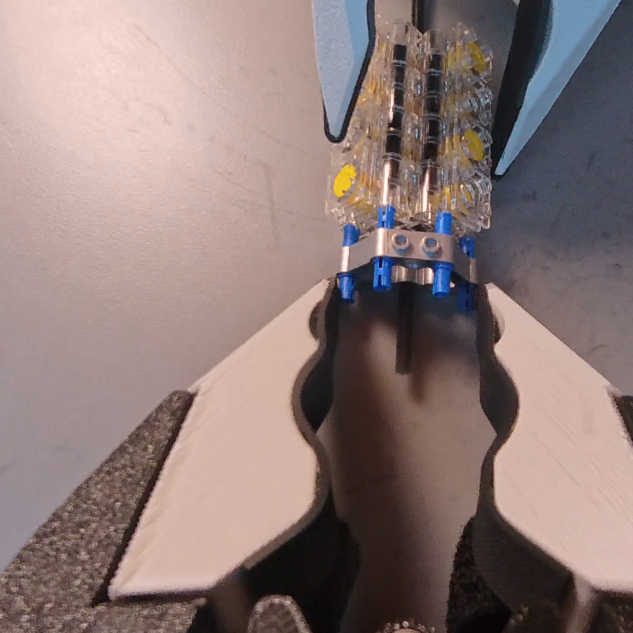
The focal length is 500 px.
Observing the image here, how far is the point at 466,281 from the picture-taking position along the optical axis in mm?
141

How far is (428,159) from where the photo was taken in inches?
5.79

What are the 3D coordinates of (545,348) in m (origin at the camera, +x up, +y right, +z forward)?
(-0.007, 0.050, 0.100)

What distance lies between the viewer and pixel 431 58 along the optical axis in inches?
6.14

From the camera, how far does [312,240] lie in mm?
163

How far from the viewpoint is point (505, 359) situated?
97 mm

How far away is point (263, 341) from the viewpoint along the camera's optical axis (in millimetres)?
113

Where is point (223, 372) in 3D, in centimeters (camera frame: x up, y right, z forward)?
(-1.1, -1.7, 10.5)

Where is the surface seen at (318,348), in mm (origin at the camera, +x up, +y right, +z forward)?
(-7, 2, 108)

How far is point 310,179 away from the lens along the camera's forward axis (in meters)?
0.170

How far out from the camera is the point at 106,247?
0.167 meters

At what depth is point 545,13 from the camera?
4.90 inches
